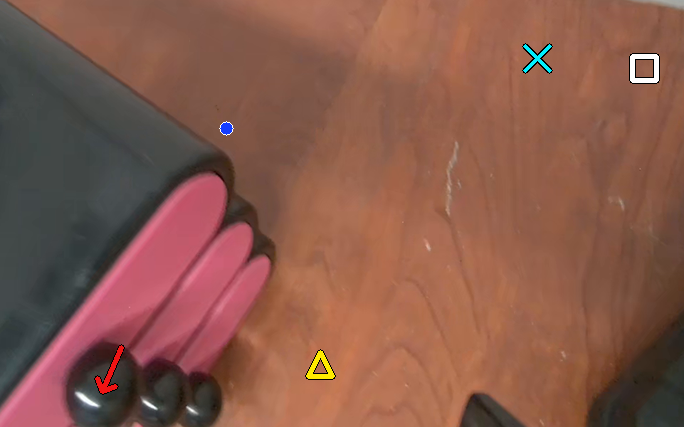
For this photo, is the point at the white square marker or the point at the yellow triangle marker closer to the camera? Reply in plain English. It's the point at the yellow triangle marker.
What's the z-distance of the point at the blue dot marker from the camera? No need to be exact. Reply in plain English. It's about 15 inches away.
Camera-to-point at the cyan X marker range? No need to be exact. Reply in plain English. It's roughly 16 inches from the lens.
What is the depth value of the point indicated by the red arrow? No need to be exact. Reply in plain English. About 6 inches.
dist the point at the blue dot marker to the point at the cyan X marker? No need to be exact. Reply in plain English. About 10 inches apart.
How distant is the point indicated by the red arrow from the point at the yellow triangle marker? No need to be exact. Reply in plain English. Best guess: 7 inches.
